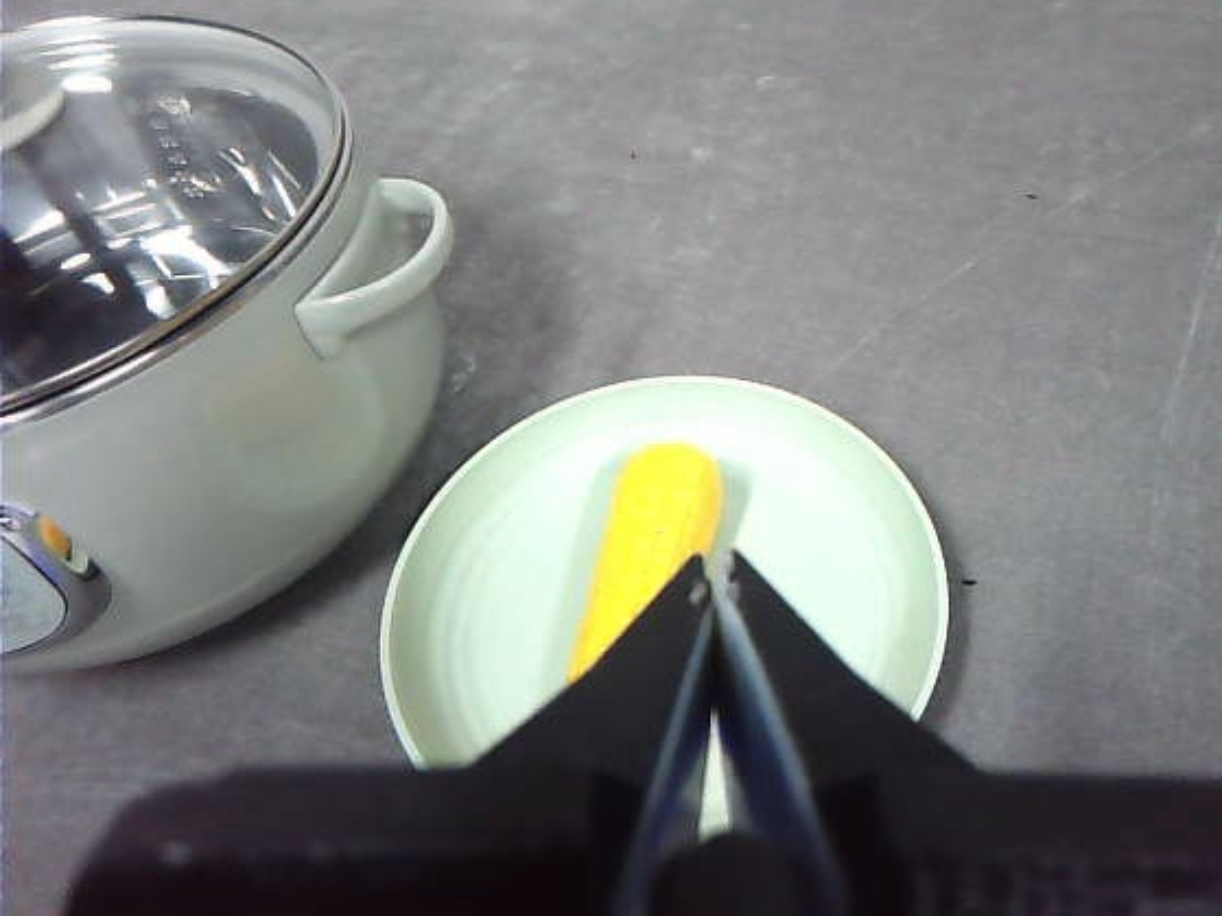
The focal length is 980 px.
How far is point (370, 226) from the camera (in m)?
0.35
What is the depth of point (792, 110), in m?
0.59
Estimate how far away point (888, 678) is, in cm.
33.6
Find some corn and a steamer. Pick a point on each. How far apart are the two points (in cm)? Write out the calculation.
Corn: at (639, 547), depth: about 34.3 cm
Steamer: at (178, 394), depth: about 29.3 cm
Gap in the image plane: about 14.3 cm
Depth gap = 34.3 - 29.3 = 5.0 cm
Distance = sqrt(gap in the image plane^2 + depth gap^2) = sqrt(14.3^2 + 5.0^2) = 15.1 cm
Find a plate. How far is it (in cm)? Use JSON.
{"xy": [506, 567], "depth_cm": 38.2}
